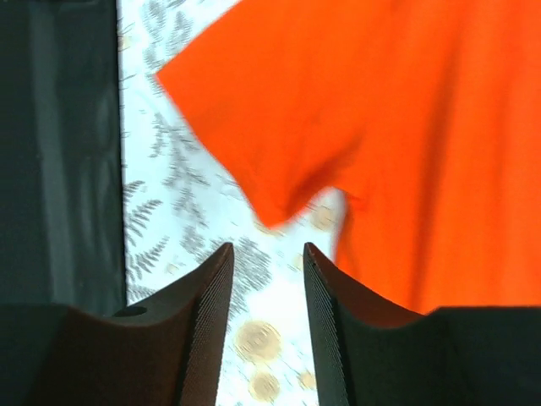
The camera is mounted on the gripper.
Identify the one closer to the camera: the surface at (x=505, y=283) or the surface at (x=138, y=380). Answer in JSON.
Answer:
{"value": "surface at (x=138, y=380)"}
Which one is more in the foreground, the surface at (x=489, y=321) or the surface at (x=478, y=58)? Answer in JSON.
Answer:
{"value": "surface at (x=489, y=321)"}
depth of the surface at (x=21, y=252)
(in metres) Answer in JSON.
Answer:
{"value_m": 0.269}
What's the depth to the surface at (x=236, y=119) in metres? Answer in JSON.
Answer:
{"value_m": 0.237}
